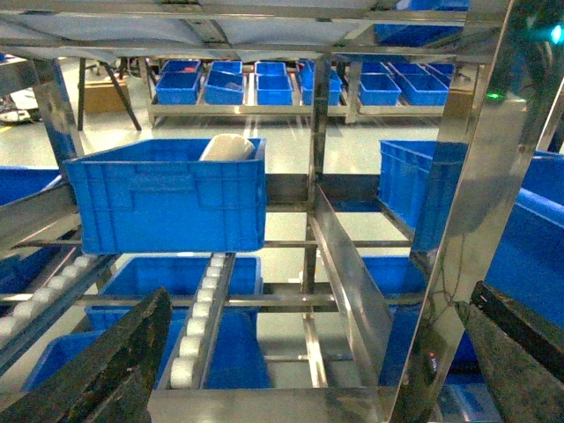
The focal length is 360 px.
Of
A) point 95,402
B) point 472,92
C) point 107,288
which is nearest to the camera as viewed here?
point 95,402

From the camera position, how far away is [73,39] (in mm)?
564

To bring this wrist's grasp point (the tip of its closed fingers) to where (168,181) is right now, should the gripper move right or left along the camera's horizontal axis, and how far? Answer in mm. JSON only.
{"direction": "left", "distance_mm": 203}

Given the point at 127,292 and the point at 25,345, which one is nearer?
the point at 25,345

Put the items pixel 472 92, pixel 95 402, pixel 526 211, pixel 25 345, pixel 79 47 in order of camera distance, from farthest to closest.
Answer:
pixel 79 47
pixel 25 345
pixel 526 211
pixel 472 92
pixel 95 402

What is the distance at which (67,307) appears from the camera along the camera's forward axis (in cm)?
53.0

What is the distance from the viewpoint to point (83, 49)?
2.077 ft

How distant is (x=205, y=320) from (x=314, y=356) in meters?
0.62

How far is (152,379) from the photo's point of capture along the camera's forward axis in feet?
0.29

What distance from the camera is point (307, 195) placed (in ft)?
3.28

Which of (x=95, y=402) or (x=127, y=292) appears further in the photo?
(x=127, y=292)

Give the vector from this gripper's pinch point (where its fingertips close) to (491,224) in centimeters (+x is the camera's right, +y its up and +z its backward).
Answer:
(10.7, 2.1, -10.6)

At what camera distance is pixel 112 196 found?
1.888 ft

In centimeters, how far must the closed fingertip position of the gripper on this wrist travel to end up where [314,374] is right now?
93.6

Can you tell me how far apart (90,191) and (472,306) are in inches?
23.76

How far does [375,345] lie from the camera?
410 millimetres

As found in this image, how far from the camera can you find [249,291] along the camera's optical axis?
1096 mm

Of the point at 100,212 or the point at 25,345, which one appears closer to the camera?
the point at 25,345

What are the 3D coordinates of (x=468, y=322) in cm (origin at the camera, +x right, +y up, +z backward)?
(5.1, -2.9, -10.3)

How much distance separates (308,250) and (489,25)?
94.3 centimetres

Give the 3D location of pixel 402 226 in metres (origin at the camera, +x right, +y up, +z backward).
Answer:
(0.262, -0.012, -0.842)

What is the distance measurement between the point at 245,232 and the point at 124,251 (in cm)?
21.0

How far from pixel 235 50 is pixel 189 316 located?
45.3 centimetres

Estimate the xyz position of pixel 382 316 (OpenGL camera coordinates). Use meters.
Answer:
(0.104, -0.109, -0.409)

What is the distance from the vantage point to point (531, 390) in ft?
0.26

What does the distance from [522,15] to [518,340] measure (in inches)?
5.87

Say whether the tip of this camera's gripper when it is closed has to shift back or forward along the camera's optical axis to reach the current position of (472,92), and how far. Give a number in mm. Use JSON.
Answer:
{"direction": "forward", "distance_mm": 85}
